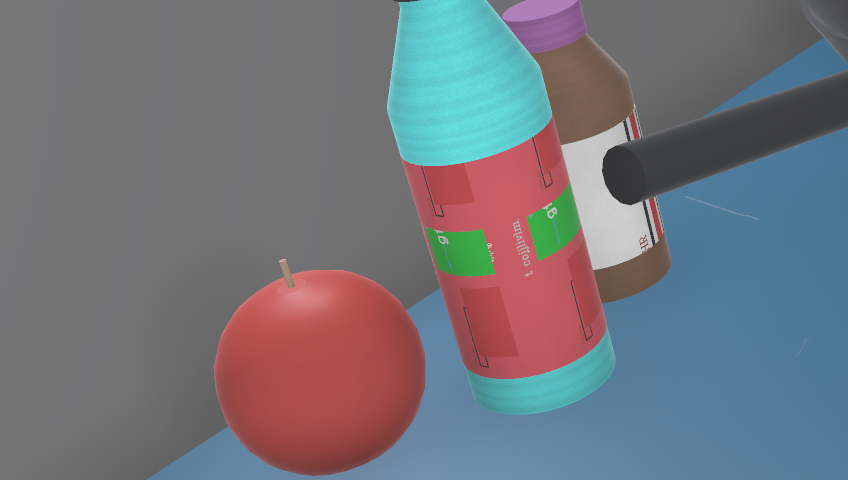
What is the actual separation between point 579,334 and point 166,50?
7.11 inches

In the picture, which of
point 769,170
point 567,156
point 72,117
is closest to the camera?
point 72,117

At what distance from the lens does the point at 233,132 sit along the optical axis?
599 mm

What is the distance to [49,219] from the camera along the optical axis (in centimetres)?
55.5

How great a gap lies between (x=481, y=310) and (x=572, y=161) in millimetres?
83

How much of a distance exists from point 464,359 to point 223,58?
14.4cm

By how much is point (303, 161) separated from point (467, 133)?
0.396ft

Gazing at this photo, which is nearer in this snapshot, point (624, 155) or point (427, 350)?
point (624, 155)

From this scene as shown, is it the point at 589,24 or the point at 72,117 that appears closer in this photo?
the point at 72,117

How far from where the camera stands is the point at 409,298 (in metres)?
0.667

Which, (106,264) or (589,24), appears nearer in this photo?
(106,264)

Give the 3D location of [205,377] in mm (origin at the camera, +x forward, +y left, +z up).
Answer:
(606, 83, -52)

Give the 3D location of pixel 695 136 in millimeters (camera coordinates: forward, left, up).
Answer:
(571, -98, 37)

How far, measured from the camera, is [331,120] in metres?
0.628

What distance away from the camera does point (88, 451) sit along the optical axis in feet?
1.893

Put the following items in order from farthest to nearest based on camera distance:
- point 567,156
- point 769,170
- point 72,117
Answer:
point 769,170
point 567,156
point 72,117

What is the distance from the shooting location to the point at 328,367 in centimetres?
52.2

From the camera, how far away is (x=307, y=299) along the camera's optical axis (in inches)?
21.08

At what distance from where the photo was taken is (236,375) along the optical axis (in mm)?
533

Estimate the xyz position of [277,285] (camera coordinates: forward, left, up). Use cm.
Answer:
(55.1, 5.1, -1.6)

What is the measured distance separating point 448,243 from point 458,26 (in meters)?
0.075

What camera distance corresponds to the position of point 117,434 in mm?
584
